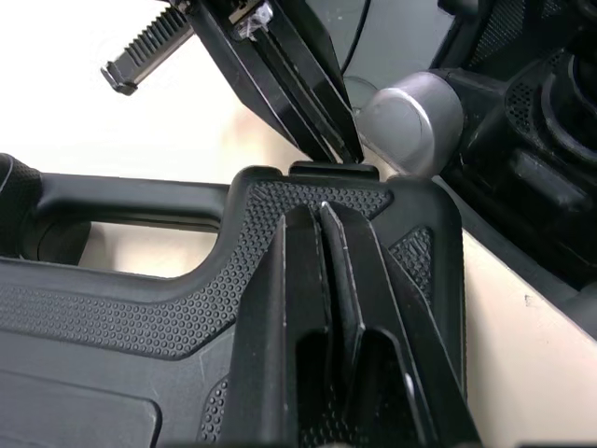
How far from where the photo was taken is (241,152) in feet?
0.617

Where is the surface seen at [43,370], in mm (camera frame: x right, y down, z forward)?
(-68, 39, 96)

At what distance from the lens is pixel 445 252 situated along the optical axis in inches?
3.92

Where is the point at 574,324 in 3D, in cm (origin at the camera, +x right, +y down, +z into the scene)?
(9.4, 3.4, 12.2)

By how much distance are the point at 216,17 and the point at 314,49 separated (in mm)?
35

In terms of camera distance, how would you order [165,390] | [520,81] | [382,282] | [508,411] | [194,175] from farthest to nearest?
[520,81] → [194,175] → [508,411] → [165,390] → [382,282]

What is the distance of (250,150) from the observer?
187 mm

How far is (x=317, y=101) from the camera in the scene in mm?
131

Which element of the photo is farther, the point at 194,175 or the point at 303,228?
the point at 194,175

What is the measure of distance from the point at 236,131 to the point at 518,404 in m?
0.171

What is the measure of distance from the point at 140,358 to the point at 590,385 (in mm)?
136

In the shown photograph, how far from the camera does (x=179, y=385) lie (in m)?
0.087

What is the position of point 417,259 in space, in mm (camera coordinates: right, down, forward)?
(32, 10, 98)

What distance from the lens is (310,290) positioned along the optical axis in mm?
60

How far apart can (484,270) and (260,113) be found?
99 millimetres

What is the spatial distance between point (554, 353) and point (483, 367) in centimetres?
2.4

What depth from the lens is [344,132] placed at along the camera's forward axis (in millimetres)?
138

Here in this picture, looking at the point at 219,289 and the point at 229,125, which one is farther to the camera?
the point at 229,125

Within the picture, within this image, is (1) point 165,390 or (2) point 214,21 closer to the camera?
(1) point 165,390

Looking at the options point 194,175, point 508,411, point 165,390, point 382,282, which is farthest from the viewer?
point 194,175

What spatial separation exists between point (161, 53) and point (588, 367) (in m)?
0.192

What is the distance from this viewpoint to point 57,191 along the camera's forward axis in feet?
0.477

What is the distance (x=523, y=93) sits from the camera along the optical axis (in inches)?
10.11
